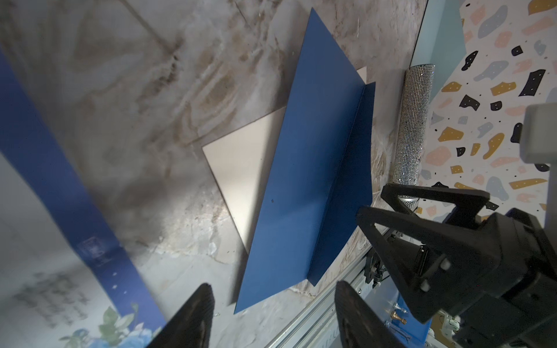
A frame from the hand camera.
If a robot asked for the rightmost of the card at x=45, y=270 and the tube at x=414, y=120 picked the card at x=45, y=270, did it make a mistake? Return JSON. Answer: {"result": "yes"}
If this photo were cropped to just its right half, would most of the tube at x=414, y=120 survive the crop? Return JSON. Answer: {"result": "yes"}
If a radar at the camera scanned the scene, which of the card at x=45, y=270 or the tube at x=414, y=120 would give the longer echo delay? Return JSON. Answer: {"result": "the tube"}
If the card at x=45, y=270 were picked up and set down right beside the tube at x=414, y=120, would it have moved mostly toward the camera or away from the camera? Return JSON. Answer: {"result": "away from the camera"}
